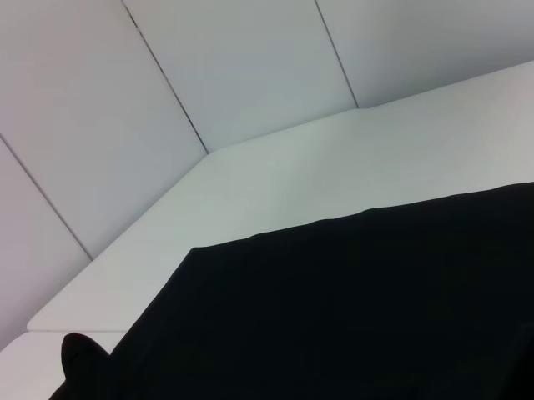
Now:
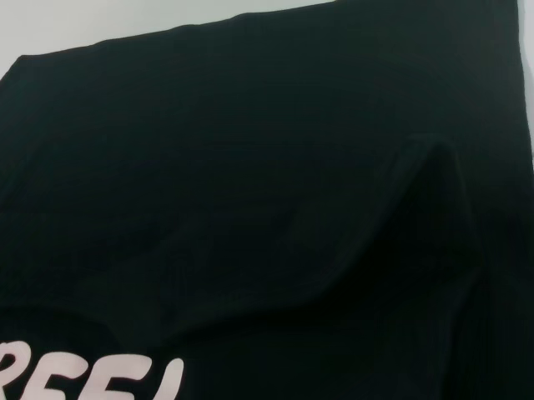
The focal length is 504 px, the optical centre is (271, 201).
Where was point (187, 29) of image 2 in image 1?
[323, 223]
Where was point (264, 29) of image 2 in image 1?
[388, 219]
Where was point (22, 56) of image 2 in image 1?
[193, 248]
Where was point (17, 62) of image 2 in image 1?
[190, 253]
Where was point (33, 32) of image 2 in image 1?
[200, 227]
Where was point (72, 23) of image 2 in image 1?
[230, 219]
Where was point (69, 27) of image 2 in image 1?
[228, 221]
